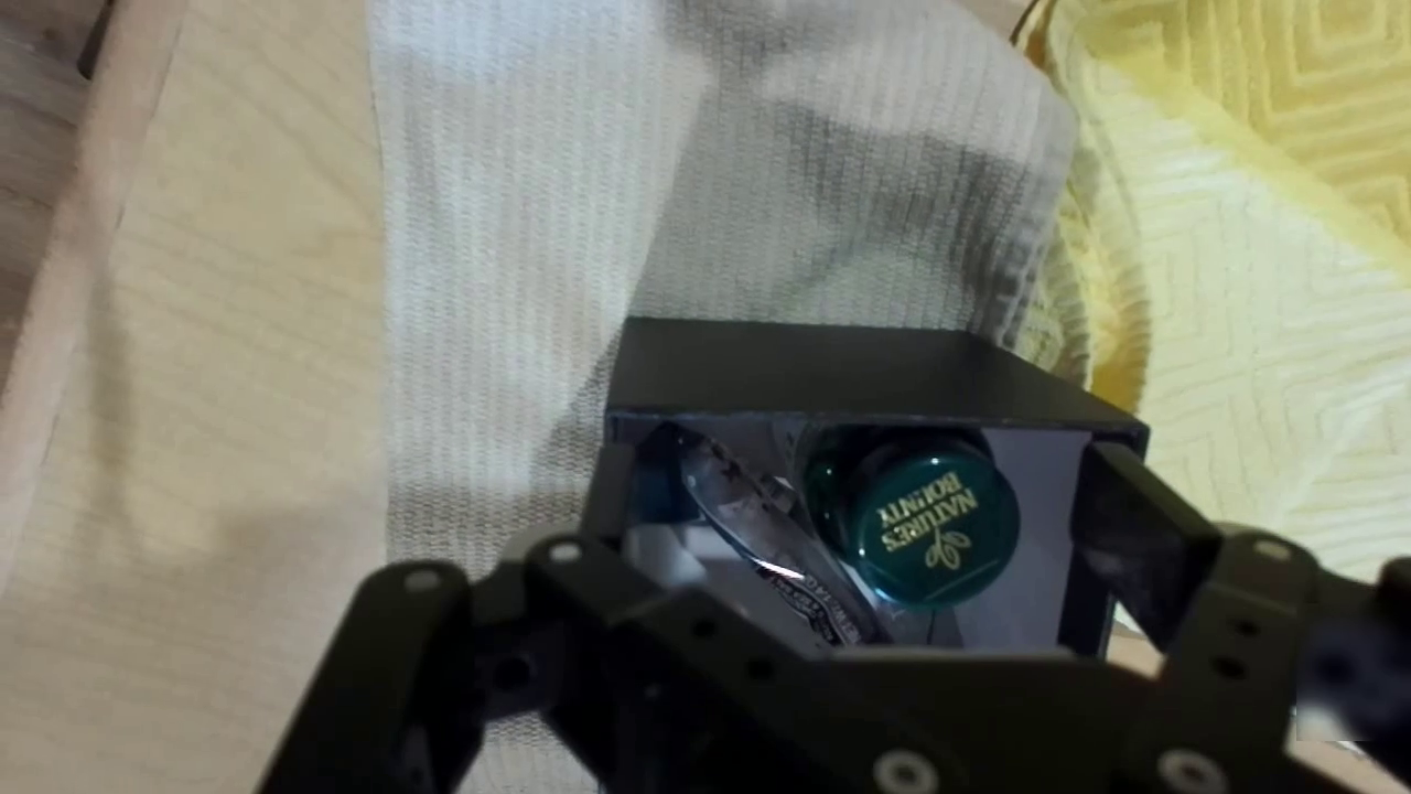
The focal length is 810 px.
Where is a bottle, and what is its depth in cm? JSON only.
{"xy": [908, 494], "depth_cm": 17.9}
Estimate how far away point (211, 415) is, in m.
0.276
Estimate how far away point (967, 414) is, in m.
0.181
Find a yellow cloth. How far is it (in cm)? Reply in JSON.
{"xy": [1231, 249], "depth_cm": 28.1}
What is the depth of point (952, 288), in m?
0.277
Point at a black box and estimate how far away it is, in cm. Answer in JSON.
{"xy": [736, 376], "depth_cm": 20.5}
